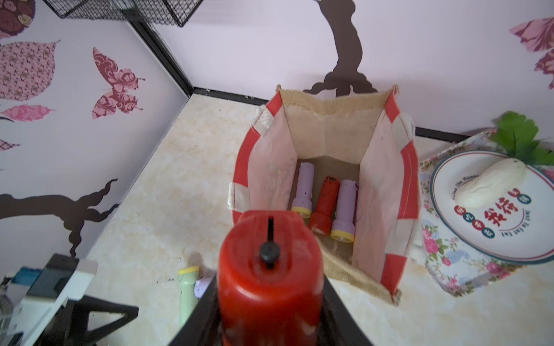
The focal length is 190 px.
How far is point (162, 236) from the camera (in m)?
0.526
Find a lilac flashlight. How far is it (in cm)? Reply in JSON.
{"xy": [343, 229], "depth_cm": 38.9}
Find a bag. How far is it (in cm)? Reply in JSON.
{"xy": [353, 135], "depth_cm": 35.9}
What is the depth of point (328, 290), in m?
0.066
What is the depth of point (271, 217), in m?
0.075
